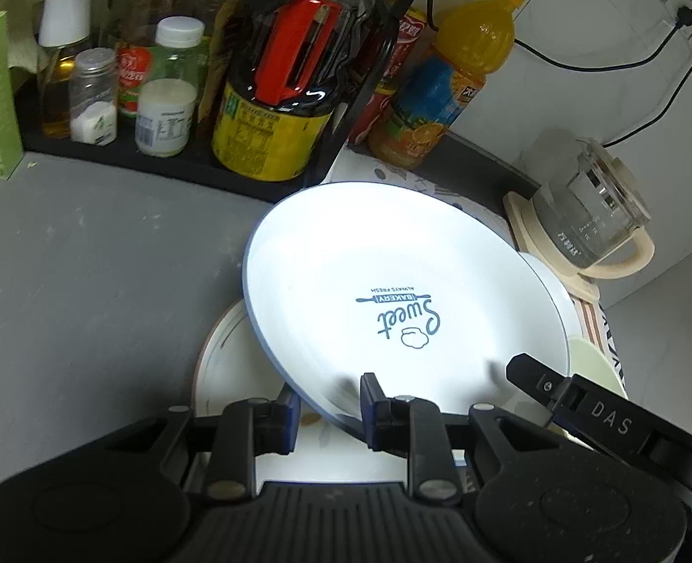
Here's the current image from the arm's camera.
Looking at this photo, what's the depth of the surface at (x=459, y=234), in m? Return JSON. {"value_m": 0.244}
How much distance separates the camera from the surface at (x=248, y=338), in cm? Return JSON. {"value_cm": 23.7}
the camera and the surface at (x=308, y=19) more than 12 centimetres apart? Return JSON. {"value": true}
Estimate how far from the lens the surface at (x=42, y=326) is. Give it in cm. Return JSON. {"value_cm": 19.0}
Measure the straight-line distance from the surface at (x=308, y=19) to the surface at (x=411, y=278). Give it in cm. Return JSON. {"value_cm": 18.9}
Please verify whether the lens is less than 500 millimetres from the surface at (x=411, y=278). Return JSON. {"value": true}
